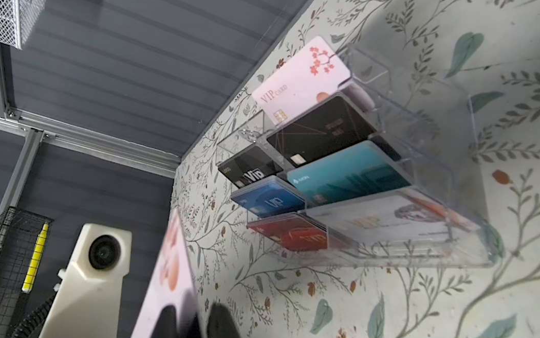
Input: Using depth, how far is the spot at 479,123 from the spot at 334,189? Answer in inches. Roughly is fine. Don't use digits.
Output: four inches
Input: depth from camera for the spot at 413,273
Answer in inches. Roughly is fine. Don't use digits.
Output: eleven inches
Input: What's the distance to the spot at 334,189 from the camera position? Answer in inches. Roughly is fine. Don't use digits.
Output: eleven inches
